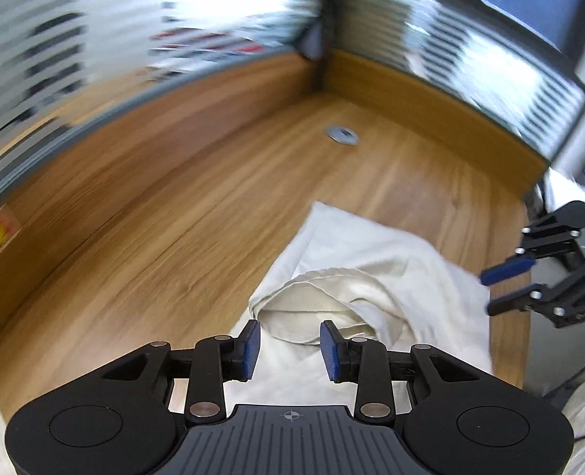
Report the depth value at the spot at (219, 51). 14.6 in
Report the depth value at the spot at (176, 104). 13.9 in
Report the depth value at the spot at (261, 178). 16.5 in
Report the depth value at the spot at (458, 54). 17.0 in
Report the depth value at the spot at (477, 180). 20.5 in
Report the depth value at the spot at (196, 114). 15.7 in
